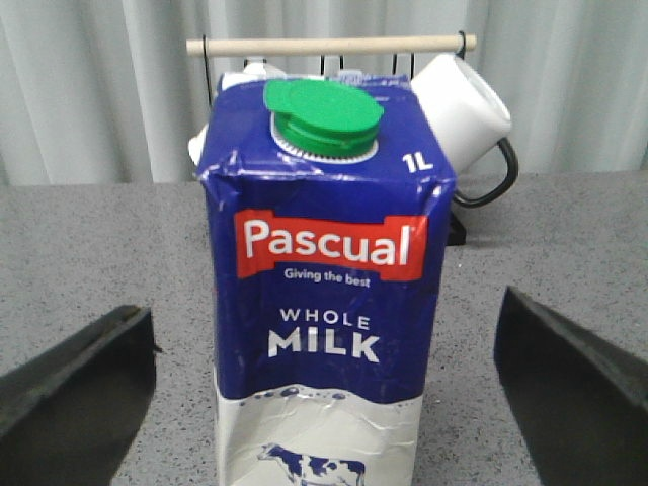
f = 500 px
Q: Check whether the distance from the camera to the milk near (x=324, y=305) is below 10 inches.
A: yes
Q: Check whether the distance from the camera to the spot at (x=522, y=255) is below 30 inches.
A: yes
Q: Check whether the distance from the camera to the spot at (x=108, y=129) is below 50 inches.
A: yes
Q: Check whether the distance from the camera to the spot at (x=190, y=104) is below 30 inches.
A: yes
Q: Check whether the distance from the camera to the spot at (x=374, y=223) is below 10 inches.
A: yes
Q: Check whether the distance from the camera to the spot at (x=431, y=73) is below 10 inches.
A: no
